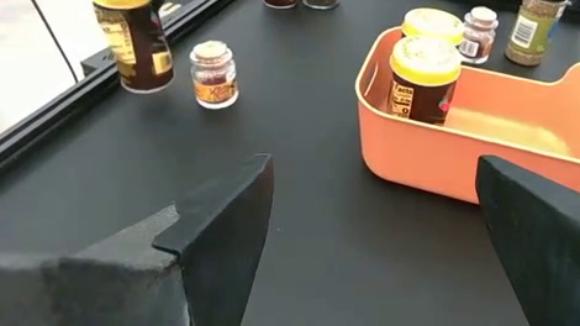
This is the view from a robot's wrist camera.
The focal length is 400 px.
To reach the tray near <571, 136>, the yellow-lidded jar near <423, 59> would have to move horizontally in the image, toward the right.
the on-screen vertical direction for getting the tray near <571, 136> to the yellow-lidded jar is up
